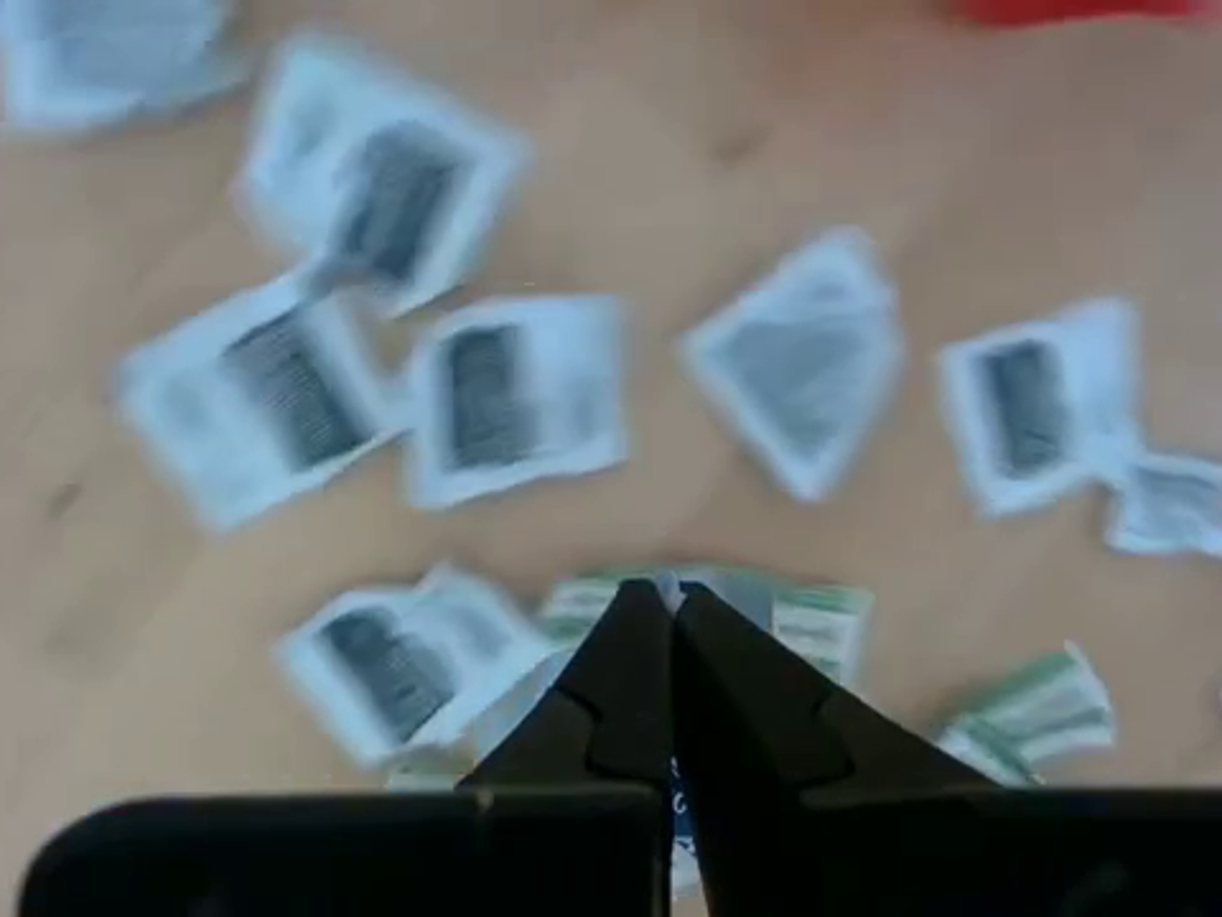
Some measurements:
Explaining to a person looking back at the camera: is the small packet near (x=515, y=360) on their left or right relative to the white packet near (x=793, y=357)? right
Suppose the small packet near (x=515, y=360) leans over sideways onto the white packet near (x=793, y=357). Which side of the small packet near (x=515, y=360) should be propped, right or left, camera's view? right
